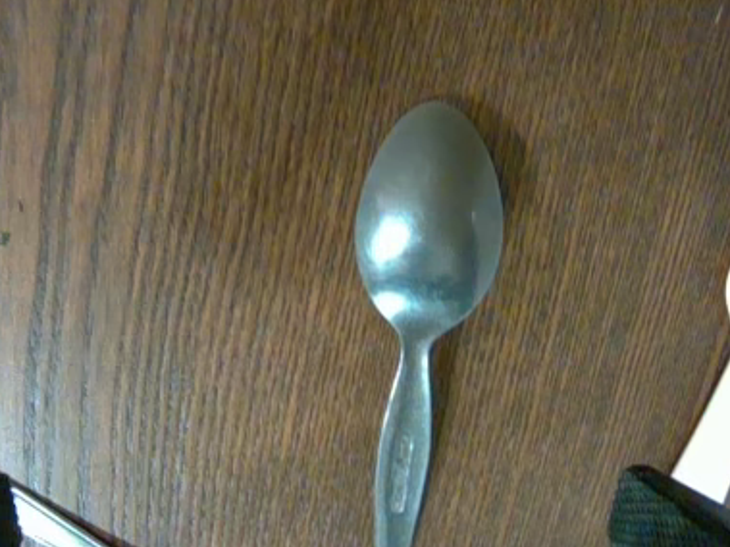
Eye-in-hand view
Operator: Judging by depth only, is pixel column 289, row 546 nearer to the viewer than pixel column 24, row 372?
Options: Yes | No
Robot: No
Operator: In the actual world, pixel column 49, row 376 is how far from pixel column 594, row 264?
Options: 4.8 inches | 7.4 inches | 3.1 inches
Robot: 4.8 inches
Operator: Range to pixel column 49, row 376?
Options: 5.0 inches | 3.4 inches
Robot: 5.0 inches
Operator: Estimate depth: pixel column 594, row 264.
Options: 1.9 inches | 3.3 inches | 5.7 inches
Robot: 5.7 inches
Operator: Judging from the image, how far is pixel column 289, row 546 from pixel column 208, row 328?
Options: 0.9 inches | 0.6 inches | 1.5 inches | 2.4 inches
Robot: 2.4 inches
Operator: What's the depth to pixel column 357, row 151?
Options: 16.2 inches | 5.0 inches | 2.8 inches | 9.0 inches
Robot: 5.0 inches
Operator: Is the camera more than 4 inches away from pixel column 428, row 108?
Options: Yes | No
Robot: Yes
